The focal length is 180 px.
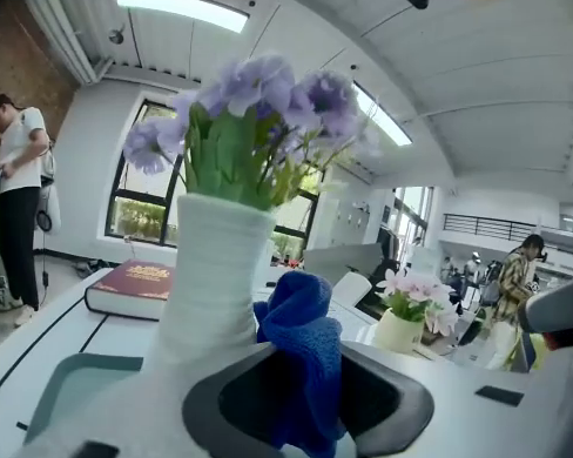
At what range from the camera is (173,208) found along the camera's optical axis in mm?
2577

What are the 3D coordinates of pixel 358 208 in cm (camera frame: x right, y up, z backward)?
(140.5, 42.9, -331.0)

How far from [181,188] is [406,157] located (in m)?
3.83

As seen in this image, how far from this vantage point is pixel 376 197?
13.407 feet

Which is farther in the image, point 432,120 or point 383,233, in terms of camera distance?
point 383,233

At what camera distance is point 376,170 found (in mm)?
3651

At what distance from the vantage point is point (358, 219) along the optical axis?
333.8 cm

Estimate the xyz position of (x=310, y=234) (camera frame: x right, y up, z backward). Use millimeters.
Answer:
(503, -106, -3686)

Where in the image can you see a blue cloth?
(305, 350)

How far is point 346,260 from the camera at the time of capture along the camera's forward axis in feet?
9.30

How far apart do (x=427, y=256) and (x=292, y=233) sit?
2871mm

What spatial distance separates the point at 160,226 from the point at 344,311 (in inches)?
116.68

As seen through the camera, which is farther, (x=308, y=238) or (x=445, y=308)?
(x=308, y=238)

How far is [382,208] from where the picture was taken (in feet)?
13.76

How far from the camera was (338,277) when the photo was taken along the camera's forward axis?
262.6 cm

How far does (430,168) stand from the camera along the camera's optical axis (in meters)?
2.66

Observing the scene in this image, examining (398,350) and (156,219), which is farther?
(156,219)

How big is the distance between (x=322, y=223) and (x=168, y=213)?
2.66 metres
